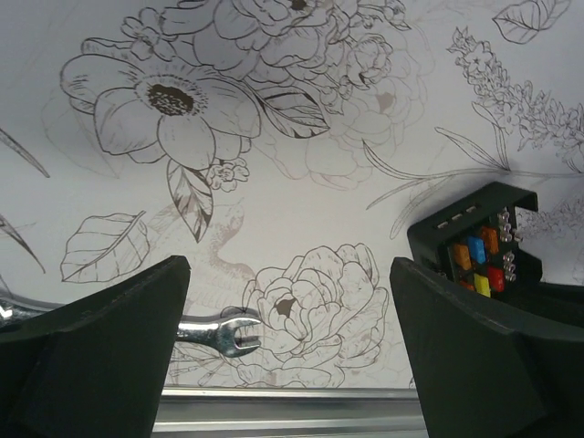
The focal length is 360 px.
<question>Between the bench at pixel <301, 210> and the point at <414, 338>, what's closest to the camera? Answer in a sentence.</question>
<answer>The bench at pixel <301, 210> and the point at <414, 338> differ in depth, and the closer of them is the point at <414, 338>.</answer>
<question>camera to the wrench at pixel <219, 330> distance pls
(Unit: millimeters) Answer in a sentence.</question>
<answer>The wrench at pixel <219, 330> has a depth from the camera of 239 mm.</answer>
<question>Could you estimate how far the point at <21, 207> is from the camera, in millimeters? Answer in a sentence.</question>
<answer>The distance from the camera to the point at <21, 207> is 184 mm.</answer>
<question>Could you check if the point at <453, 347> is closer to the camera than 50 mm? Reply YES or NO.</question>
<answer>NO</answer>
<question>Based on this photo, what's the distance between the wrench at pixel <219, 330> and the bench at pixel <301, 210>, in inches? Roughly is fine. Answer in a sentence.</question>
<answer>The actual distance between the wrench at pixel <219, 330> and the bench at pixel <301, 210> is close to 4 in.</answer>
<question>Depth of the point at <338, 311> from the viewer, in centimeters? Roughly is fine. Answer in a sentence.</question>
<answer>From the viewpoint of this photo, the point at <338, 311> is 27 cm away.</answer>
